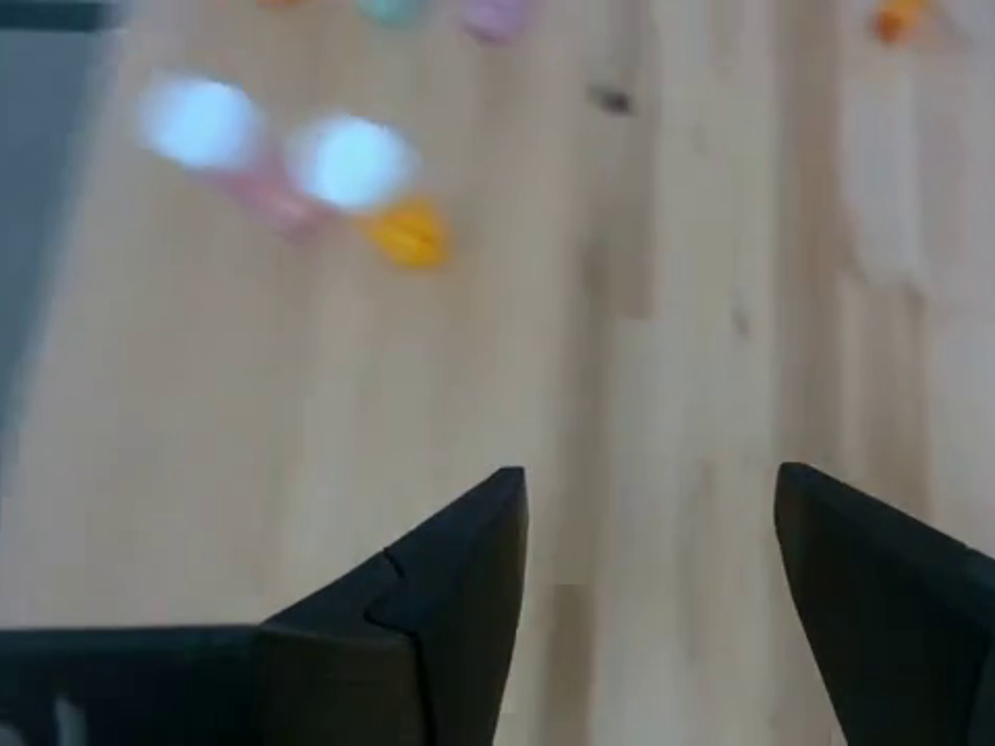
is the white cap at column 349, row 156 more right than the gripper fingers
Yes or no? No
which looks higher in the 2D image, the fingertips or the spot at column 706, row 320 The spot at column 706, row 320 is higher in the 2D image.
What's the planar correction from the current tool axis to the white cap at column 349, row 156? You'd move 7.6 centimeters to the left and 5.0 centimeters up.
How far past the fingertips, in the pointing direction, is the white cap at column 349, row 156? The white cap at column 349, row 156 is 9.6 centimeters ahead.
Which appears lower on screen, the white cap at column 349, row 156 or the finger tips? In the picture, the finger tips appear lower than the white cap at column 349, row 156.
